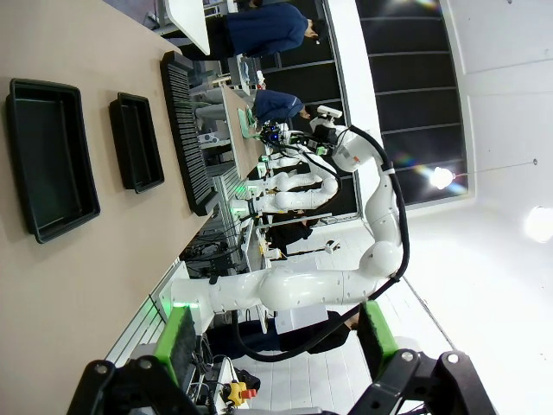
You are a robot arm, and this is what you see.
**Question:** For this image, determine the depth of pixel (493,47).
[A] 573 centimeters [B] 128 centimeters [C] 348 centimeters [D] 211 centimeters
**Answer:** C

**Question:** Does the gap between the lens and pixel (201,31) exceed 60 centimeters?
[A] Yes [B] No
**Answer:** A

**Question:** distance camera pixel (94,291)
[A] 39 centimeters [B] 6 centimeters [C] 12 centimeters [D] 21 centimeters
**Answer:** A

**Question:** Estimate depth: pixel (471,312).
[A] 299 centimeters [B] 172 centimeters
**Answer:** A

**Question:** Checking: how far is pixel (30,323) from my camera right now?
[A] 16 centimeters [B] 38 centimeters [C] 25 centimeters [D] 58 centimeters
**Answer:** C

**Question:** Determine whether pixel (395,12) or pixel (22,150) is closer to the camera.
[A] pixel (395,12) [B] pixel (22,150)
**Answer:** B

